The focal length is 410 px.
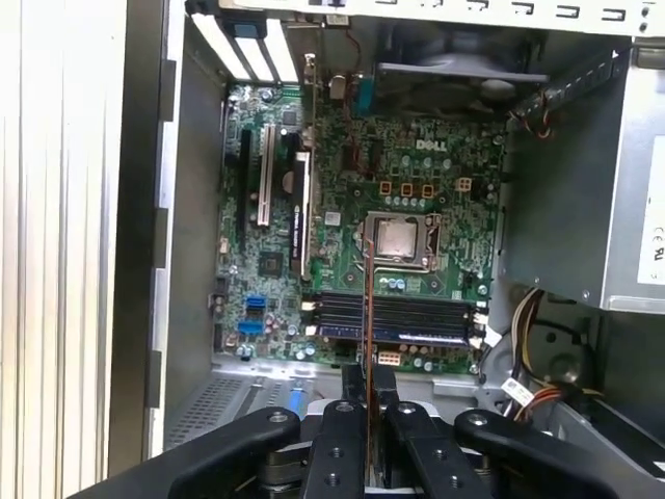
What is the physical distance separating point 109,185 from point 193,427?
0.775 feet

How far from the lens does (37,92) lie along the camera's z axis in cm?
37.6

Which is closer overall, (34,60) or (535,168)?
(535,168)

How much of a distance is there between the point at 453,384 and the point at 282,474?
0.310m

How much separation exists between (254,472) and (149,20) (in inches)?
8.39

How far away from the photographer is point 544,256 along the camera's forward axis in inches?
11.42

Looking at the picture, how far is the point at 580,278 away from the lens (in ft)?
0.800

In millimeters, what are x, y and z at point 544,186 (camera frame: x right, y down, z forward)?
(155, -49, 298)

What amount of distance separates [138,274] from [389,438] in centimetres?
16.1

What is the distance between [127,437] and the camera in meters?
0.220

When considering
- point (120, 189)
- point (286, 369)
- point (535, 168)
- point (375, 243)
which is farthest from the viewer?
point (286, 369)

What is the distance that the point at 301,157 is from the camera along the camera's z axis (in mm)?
299

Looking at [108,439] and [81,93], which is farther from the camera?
[81,93]

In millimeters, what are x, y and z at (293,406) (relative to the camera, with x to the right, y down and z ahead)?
(-32, 123, 329)

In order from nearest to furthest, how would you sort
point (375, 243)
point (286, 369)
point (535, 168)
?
1. point (535, 168)
2. point (375, 243)
3. point (286, 369)

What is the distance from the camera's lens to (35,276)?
389 millimetres

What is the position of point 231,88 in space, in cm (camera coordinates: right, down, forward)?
(-9.0, -14.5, 35.9)

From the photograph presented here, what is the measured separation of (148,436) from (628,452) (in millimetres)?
289

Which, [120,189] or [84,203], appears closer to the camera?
[120,189]

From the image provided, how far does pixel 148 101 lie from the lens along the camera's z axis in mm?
208

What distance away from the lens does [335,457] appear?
0.290 ft

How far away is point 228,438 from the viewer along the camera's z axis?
0.098 meters

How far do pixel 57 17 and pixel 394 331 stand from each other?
1.364ft
